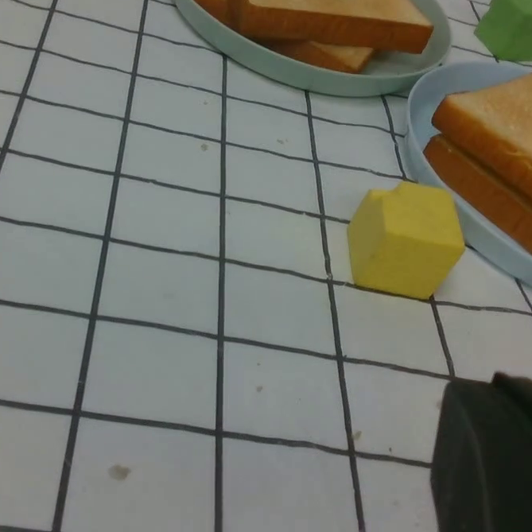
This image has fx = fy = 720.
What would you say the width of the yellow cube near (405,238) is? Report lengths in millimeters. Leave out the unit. 53
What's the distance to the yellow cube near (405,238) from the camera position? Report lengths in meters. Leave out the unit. 0.283
